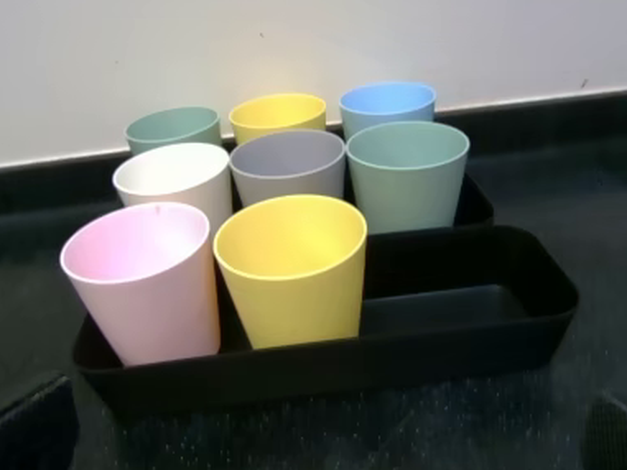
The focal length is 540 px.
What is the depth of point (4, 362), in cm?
34.4
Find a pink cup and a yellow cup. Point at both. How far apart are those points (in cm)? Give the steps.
Pink cup: pixel (135, 257), depth ≈ 30.2 cm
Yellow cup: pixel (292, 240), depth ≈ 30.0 cm
Offset across the image ≈ 8.9 cm
Depth offset = 30.2 - 30.0 = 0.2 cm
Total distance = sqrt(offset across the image^2 + depth offset^2) = sqrt(8.9^2 + 0.2^2) = 8.9 cm
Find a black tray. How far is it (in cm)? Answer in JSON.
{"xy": [471, 298], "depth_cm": 34.4}
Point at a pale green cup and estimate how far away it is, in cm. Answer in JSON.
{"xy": [405, 153], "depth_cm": 37.6}
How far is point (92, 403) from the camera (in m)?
0.305
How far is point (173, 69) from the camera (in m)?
0.469
